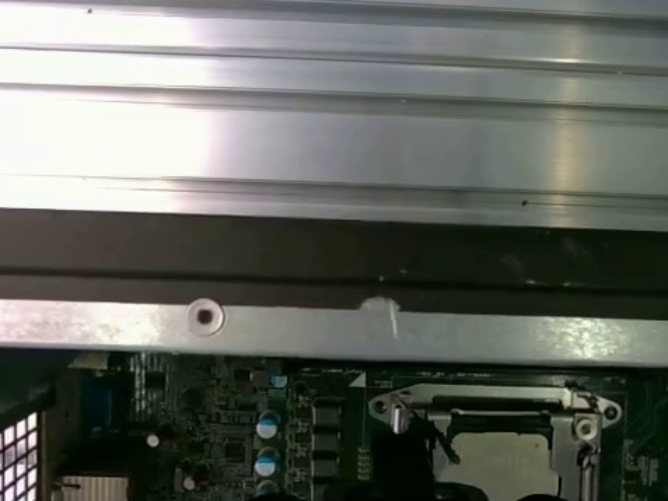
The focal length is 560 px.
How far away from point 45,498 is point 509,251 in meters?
0.194

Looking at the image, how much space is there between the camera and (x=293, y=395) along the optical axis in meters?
0.229

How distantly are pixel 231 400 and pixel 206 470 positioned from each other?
30mm

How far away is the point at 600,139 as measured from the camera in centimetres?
24.3

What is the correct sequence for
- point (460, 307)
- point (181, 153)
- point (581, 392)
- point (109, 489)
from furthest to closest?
point (181, 153)
point (581, 392)
point (109, 489)
point (460, 307)

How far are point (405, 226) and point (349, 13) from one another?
0.193 m

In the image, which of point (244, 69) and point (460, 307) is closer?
point (460, 307)

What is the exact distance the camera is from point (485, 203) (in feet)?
0.809

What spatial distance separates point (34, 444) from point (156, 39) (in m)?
0.163

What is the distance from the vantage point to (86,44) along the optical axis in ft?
0.773

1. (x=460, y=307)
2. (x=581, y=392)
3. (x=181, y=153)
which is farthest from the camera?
(x=181, y=153)

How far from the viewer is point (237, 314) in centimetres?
7.5

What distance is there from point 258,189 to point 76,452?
0.412 ft

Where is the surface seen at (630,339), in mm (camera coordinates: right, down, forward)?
(40, 12, 73)

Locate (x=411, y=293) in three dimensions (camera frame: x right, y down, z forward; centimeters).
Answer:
(1.0, 0.6, 7.4)

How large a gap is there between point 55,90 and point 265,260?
210 mm

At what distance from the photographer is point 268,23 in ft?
0.780

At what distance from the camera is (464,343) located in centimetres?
7.4

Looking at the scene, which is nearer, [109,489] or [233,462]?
[109,489]

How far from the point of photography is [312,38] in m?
0.239

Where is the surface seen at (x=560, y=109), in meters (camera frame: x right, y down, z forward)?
(0.102, -0.063, 0.243)

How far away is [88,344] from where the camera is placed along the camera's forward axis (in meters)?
0.076

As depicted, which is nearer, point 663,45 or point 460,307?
point 460,307
